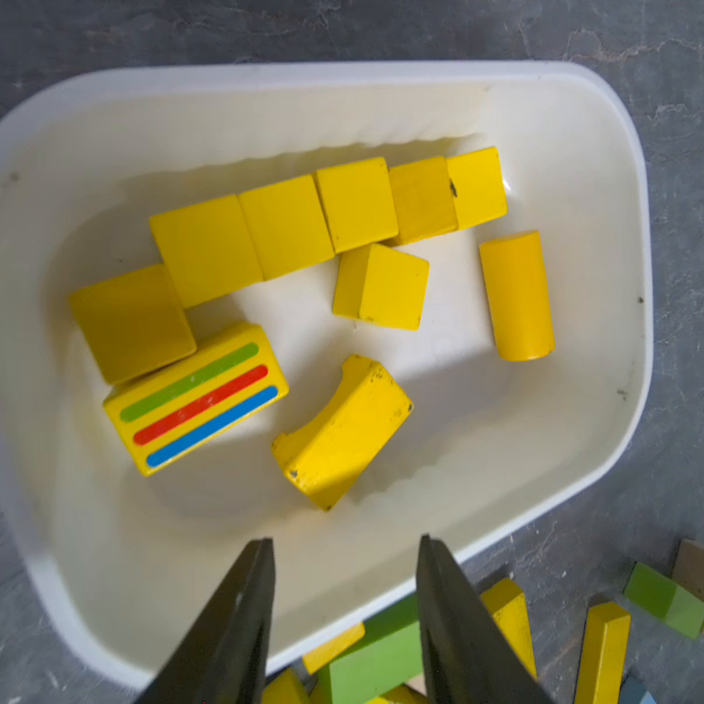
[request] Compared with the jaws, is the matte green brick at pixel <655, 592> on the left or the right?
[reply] right
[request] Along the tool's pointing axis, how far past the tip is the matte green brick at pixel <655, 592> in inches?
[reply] 4.8 inches
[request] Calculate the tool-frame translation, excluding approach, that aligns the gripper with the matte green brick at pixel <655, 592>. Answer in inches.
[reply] 9.3 inches right, 8.1 inches down
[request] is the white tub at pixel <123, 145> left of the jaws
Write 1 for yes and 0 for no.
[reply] 1
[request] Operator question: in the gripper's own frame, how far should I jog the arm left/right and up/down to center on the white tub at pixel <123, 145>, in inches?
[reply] 2.4 inches left, 3.3 inches up
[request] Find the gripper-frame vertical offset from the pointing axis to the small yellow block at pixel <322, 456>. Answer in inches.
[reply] 1.0 inches down
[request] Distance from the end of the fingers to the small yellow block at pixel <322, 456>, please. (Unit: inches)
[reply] 2.7 inches
